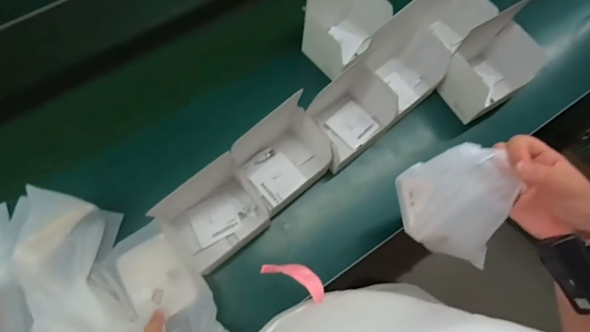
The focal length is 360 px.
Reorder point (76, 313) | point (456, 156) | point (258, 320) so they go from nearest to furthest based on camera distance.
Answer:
1. point (456, 156)
2. point (76, 313)
3. point (258, 320)

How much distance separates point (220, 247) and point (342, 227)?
23.5cm

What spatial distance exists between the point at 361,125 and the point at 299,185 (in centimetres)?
18.4

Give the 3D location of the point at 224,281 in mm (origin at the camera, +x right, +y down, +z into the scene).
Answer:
(-124, 202, 644)

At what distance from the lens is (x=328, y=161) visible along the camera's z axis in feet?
2.150

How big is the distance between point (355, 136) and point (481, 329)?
50.4cm

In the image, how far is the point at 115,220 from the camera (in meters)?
0.641

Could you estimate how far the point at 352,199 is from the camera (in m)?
0.722

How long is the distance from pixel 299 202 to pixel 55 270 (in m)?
0.395

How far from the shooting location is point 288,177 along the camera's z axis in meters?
0.686

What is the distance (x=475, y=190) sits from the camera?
421 mm

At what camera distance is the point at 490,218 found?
0.438 metres

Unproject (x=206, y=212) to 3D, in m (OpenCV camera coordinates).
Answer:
(-0.160, 0.083, 0.660)

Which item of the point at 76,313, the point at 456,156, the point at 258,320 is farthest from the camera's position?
the point at 258,320

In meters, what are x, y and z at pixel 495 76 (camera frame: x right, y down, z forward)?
(0.432, -0.195, 0.792)

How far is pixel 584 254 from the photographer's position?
0.340 metres

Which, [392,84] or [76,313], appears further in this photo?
[392,84]

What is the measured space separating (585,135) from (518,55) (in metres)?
1.012

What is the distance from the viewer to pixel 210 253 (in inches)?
25.05

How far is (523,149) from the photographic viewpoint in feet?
1.217

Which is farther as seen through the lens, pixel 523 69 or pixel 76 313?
pixel 523 69

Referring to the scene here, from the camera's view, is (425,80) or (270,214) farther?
(425,80)

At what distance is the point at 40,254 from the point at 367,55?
23.27 inches
